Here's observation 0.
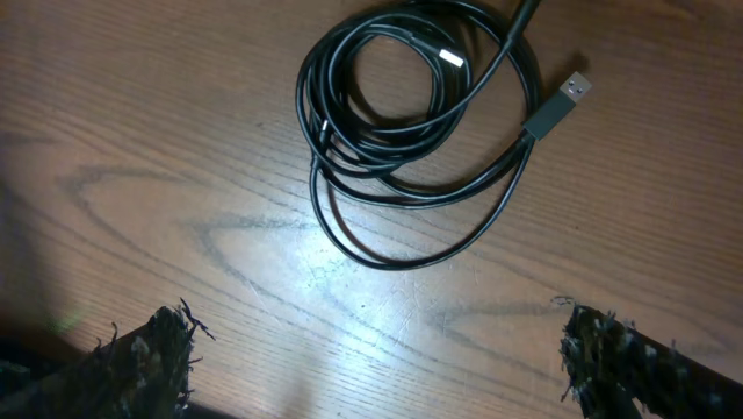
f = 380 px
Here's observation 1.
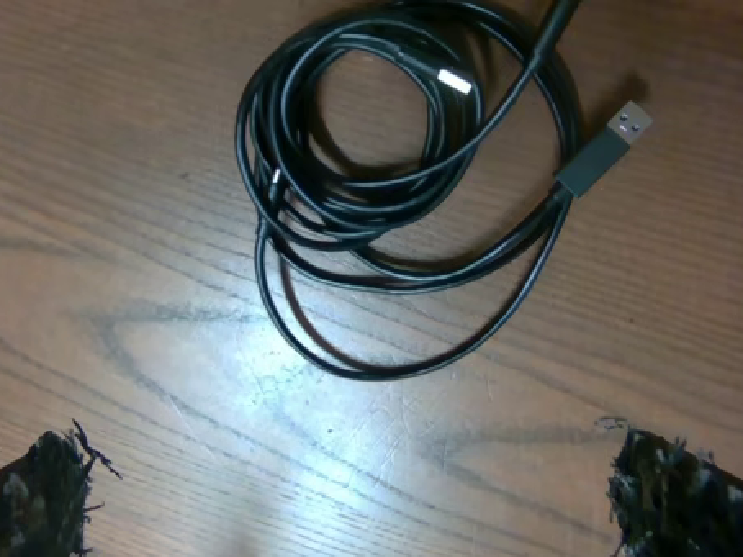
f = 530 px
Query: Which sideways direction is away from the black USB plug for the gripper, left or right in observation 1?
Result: left
